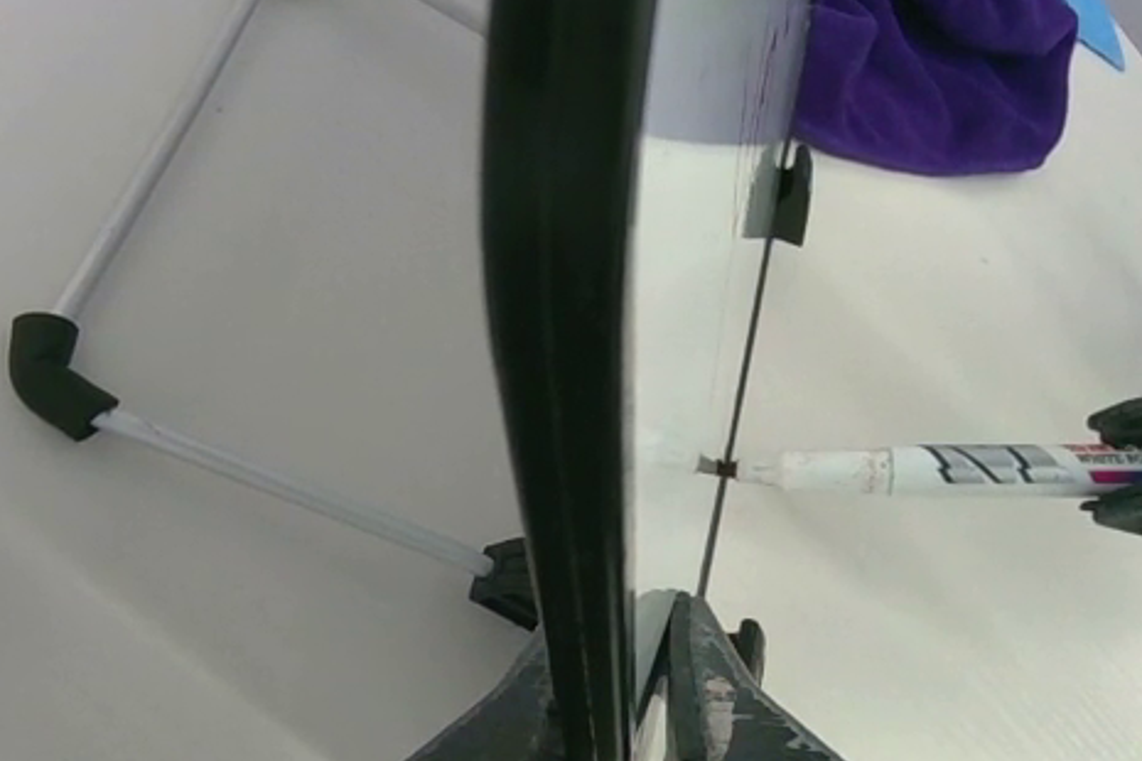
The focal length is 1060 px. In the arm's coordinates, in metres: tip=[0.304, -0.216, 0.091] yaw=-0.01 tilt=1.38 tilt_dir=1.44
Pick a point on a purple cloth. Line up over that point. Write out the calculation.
Purple cloth: pixel (946, 25)
Spot straight below the gripper: (397, 745)
Gap right in the picture ≈ 0.193 m
Gap up in the picture ≈ 0.308 m
Picture right, in the arm's axes = (cos(yaw), sin(yaw)) = (cos(-0.01), sin(-0.01)) = (1.000, -0.010)
Picture up, in the arm's axes = (-sin(yaw), cos(yaw)) = (0.010, 1.000)
Move = gap right * picture right + gap up * picture up = 0.193 * (1.000, -0.010) + 0.308 * (0.010, 1.000) = (0.196, 0.306) m
Goal = tip + move = (0.304, -0.216) + (0.196, 0.306) = (0.500, 0.090) m
Length of the move = sqrt(0.196^2 + 0.306^2) = 0.363 m
Lined up before moving (within 0.02 m)? 0.363 >= 0.02, so no
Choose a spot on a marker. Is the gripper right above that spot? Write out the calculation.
Marker: pixel (1062, 472)
Spot straight below the gripper: (397, 745)
Gap right in the picture ≈ 0.085 m
Gap up in the picture ≈ 0.039 m
Picture right, in the arm's axes = (cos(yaw), sin(yaw)) = (cos(-0.01), sin(-0.01)) = (1.000, -0.010)
Picture up, in the arm's axes = (-sin(yaw), cos(yaw)) = (0.010, 1.000)
Move = gap right * picture right + gap up * picture up = 0.085 * (1.000, -0.010) + 0.039 * (0.010, 1.000) = (0.085, 0.038) m
Goal = tip + move = (0.304, -0.216) + (0.085, 0.038) = (0.389, -0.178) m
Length of the move = sqrt(0.085^2 + 0.038^2) = 0.093 m
Lined up (within 0.02 m)? 0.093 >= 0.02, so no
